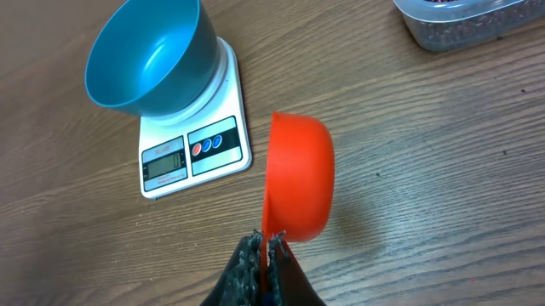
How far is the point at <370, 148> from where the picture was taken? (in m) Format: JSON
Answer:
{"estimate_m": 0.268}
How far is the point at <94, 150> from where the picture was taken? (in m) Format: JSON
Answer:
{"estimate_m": 0.439}
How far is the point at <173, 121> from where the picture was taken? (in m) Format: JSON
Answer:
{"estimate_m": 0.338}
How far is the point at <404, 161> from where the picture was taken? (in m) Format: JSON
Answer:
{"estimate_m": 0.251}
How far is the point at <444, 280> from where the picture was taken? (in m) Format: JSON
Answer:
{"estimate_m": 0.210}
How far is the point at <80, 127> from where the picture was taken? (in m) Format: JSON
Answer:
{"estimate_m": 0.481}
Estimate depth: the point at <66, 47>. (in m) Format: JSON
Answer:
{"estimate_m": 0.617}
